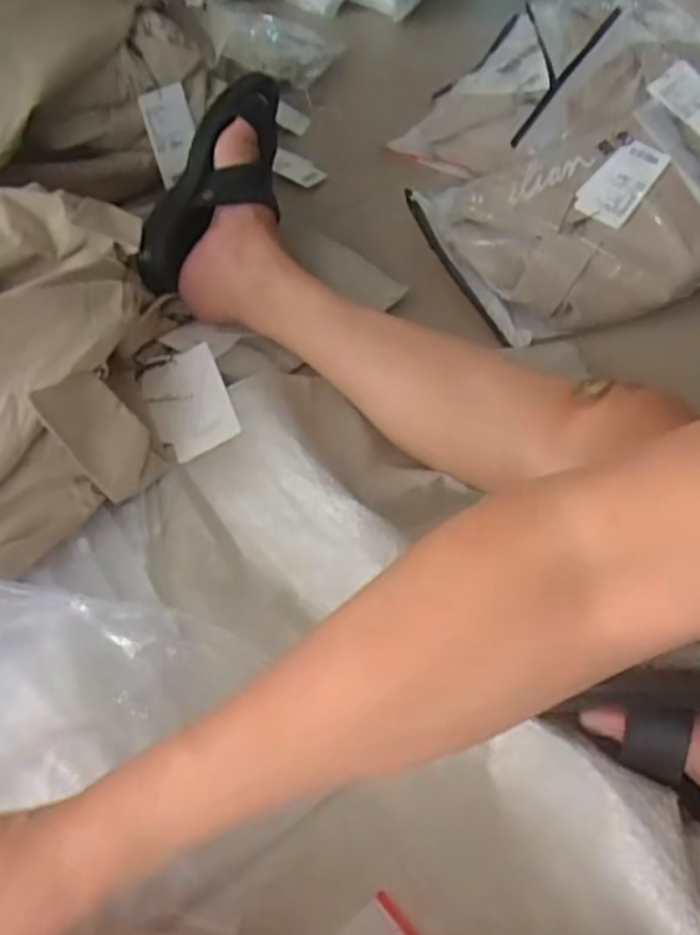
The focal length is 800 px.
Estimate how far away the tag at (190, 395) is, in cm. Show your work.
Endpoints: (172, 356), (213, 449)
Real size ≈ 9.5 cm
Size in pixels = √((213 - 172)² + (449 - 356)²) = 102 px
Distance = focal length × real size / size in pixels = 800 × 9.5 / 102 = 74.5 cm
